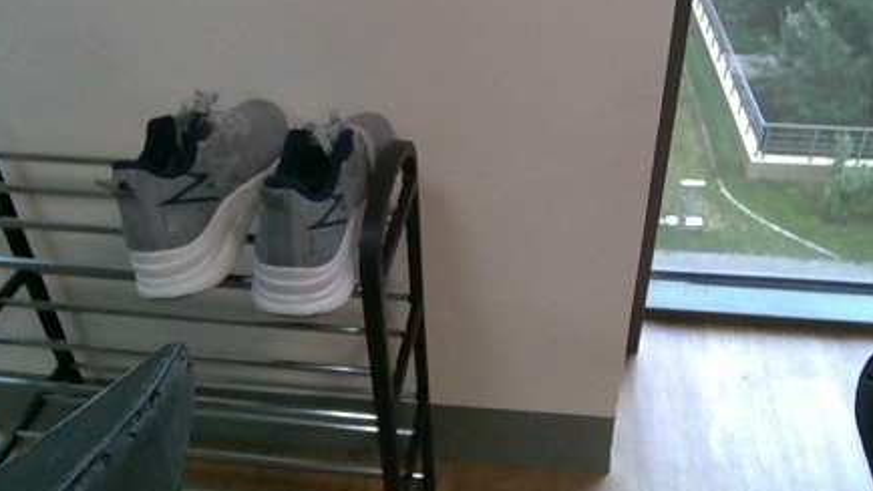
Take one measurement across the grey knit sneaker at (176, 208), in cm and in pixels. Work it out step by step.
Physical span ≈ 15.4 cm
Edge pixels: (142, 295), (215, 111)
Apparent span = sqrt((215 - 142)^2 + (295 - 111)^2) = 198 px
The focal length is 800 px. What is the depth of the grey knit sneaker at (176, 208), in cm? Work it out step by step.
Distance = focal length * physical span / apparent span = 800 * 15.4 / 198 = 62.2 cm
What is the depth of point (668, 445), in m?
1.088
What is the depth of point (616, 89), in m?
0.677
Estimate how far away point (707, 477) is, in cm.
105.2
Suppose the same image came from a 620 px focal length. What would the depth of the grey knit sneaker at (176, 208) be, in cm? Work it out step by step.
Distance = focal length * physical span / apparent span = 620 * 15.4 / 198 = 48.2 cm
